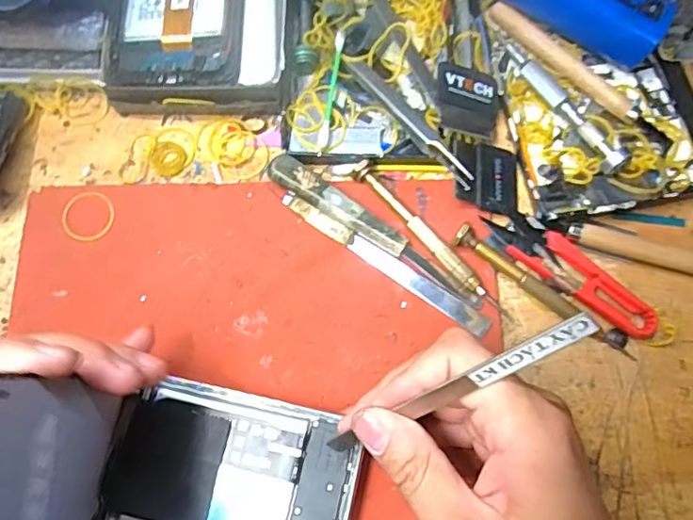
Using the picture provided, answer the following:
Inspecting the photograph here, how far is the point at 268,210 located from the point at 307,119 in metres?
0.058

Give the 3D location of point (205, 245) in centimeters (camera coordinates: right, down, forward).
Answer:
(-7.6, -0.8, 29.7)

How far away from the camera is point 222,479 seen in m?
0.252

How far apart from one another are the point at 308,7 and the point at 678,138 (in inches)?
8.94

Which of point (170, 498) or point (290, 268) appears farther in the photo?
point (290, 268)

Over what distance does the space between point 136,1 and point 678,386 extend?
0.354 m

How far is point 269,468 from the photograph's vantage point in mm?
252

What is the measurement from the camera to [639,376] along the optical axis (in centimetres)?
28.3

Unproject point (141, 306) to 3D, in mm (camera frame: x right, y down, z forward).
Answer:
(-107, 24, 288)

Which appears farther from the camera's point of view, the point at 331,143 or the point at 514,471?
the point at 331,143

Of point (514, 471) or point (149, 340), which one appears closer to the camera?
point (514, 471)

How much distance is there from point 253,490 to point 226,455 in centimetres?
2.0

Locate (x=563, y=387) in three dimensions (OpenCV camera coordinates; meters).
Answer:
(0.112, 0.066, 0.283)

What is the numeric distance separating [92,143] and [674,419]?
348 millimetres

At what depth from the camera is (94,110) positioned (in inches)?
12.75

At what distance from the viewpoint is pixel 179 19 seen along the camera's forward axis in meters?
0.303

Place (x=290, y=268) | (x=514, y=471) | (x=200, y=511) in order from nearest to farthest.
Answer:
(x=514, y=471), (x=200, y=511), (x=290, y=268)

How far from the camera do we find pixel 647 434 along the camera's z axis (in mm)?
276

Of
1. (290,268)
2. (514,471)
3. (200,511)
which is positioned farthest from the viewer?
(290,268)

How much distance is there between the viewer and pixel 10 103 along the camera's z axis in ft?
1.022

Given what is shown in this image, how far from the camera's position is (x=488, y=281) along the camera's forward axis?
0.295m

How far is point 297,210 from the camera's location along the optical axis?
11.80 inches

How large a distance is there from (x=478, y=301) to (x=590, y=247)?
0.215 ft
